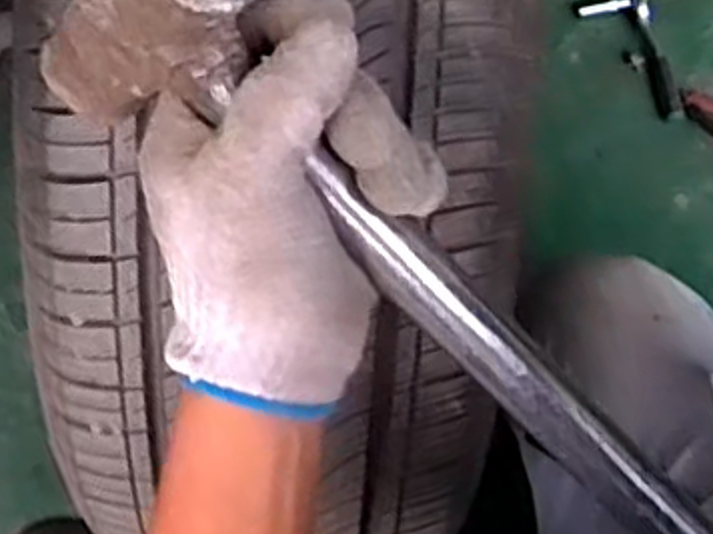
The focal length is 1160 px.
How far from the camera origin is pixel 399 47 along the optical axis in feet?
1.450

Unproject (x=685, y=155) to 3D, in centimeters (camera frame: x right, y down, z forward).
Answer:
(31.1, -10.6, 107.1)

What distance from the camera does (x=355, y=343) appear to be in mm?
402

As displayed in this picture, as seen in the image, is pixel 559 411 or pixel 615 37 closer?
pixel 559 411

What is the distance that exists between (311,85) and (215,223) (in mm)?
53

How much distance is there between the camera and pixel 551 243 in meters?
1.116

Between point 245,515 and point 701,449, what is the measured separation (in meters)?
0.355

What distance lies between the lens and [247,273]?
36.7cm

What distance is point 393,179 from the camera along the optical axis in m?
0.381

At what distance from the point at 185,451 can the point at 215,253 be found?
6.8cm

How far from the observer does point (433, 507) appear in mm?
567

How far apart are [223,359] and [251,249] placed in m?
0.038

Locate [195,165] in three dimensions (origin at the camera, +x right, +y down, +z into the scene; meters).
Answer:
(-0.052, -0.033, 0.379)

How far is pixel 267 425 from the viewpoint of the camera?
38.5 centimetres

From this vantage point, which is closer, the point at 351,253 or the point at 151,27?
the point at 151,27

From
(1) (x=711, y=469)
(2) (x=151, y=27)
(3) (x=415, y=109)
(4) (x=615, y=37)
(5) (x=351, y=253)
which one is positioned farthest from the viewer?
(4) (x=615, y=37)

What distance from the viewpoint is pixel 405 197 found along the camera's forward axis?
384 millimetres

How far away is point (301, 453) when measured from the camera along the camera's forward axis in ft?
1.320

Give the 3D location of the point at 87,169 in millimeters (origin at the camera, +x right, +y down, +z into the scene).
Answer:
(-104, -38, 457)

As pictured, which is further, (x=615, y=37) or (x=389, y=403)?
(x=615, y=37)

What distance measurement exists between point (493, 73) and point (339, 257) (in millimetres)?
112

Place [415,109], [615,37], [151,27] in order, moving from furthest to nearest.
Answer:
1. [615,37]
2. [415,109]
3. [151,27]

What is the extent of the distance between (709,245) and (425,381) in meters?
0.631
